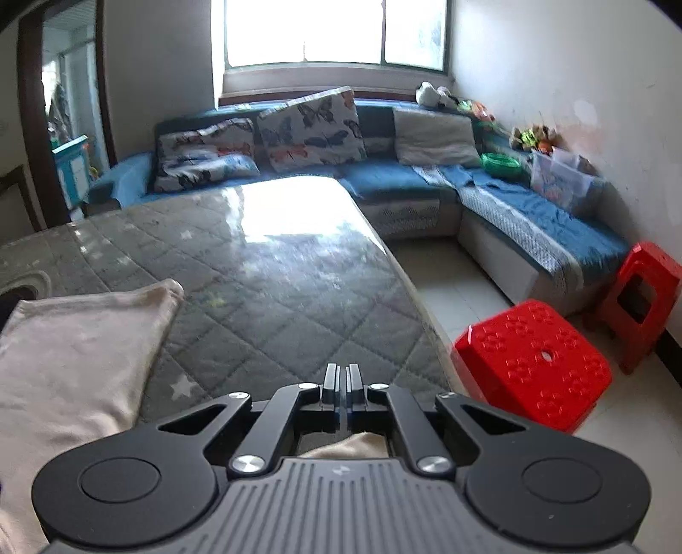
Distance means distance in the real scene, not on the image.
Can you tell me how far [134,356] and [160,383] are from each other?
3.8 cm

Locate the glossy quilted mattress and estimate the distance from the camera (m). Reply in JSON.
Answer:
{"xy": [294, 222], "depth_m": 0.426}

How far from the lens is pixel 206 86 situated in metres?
1.544

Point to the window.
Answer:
(336, 31)

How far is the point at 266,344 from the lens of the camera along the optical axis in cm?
25.2

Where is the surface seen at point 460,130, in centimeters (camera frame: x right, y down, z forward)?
(79.7, -112.4, 182.5)

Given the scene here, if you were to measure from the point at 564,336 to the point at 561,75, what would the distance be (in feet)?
5.917

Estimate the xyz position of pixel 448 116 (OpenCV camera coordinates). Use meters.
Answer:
(0.716, -1.213, 1.797)

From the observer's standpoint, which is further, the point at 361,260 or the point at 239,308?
the point at 361,260

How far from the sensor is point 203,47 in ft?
4.480

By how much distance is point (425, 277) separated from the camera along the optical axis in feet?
4.707

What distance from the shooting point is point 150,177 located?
1477mm

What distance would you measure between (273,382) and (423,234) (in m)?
1.518

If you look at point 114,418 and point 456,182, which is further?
point 456,182

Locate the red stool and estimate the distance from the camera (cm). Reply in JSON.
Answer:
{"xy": [532, 362], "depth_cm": 47.1}

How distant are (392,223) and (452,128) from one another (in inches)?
37.17

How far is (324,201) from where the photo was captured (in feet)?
1.587

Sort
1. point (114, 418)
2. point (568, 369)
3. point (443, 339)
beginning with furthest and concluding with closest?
point (568, 369) → point (443, 339) → point (114, 418)

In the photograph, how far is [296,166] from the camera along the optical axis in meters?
1.682

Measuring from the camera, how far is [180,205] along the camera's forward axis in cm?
48.6
